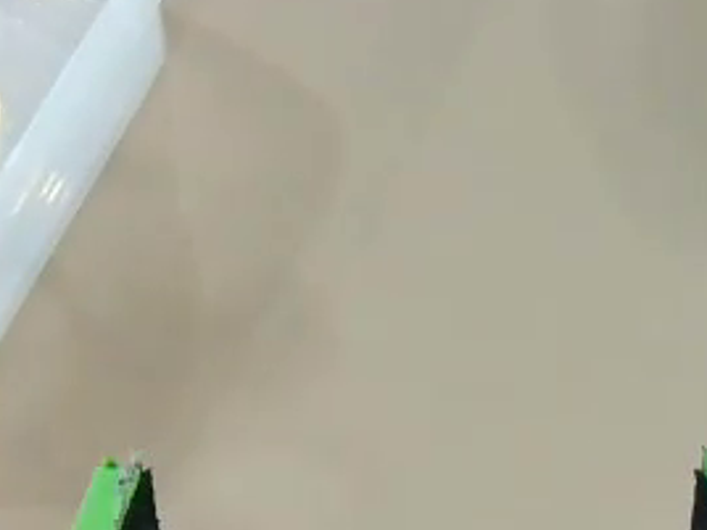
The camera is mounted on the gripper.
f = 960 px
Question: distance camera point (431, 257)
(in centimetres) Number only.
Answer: 46

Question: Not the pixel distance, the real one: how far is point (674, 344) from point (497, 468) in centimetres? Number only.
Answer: 11

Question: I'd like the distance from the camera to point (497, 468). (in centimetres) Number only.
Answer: 44

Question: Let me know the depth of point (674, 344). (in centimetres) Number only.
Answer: 45

